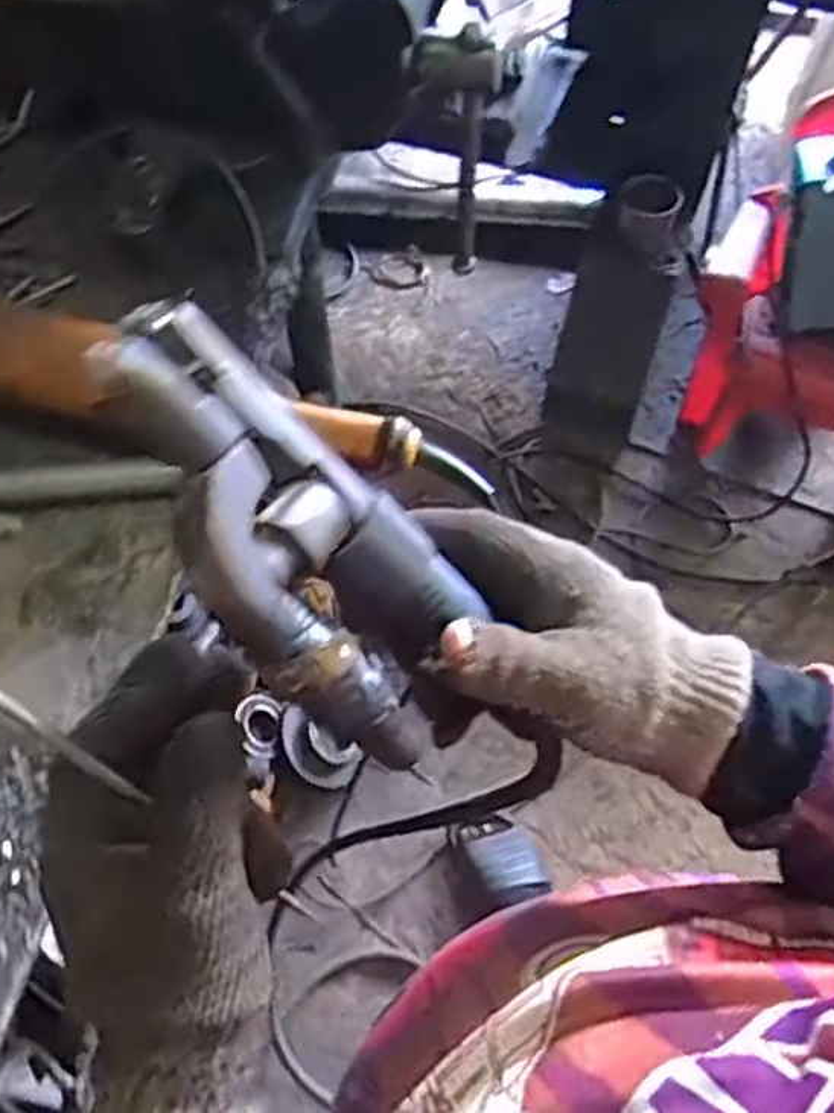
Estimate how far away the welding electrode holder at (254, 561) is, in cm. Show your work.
Endpoints: (133, 313), (414, 763)
Physical size: about 18.3 cm
Apparent size = sqrt((414 - 133)^2 + (763 - 313)^2) = 531 px
Focal length: about 930 px
Distance = focal length * physical size / apparent size = 930 * 18.3 / 531 = 32.1 cm
